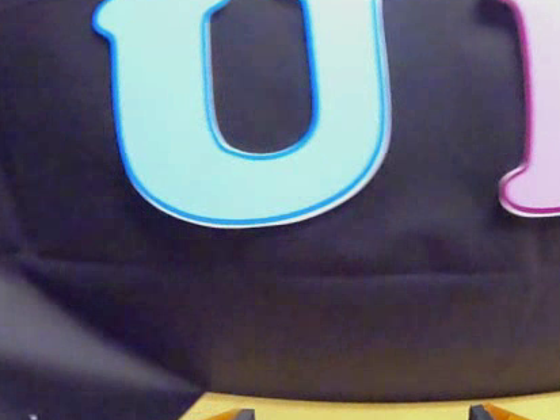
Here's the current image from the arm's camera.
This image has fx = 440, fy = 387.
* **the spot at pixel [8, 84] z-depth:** 19.6 in
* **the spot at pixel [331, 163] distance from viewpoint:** 16.1 in
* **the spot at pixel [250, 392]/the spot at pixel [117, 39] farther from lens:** the spot at pixel [250, 392]
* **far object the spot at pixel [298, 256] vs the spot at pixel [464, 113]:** the spot at pixel [298, 256]
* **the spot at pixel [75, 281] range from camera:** 22.1 in
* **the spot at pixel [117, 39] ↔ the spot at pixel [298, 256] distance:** 13.5 in
